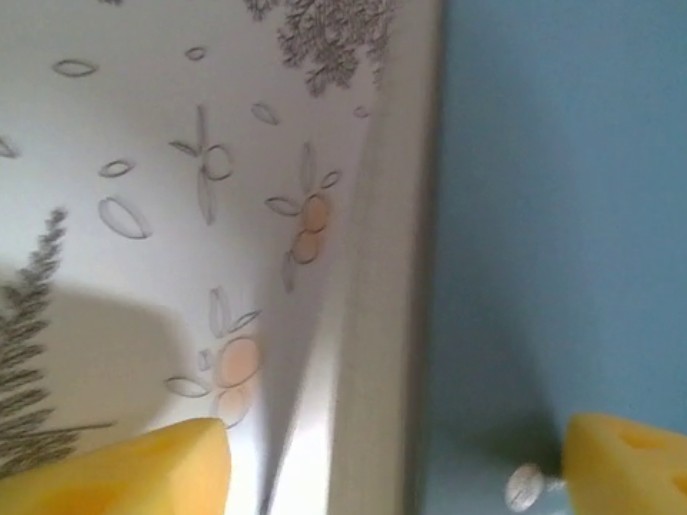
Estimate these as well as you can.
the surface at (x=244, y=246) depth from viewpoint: 11.4cm
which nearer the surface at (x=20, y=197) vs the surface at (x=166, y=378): The surface at (x=20, y=197)
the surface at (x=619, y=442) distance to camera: 7.5cm
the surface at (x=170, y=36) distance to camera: 9.1cm
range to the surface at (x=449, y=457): 8.8cm
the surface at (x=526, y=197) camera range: 9.5cm
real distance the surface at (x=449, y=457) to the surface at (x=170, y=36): 8.1cm
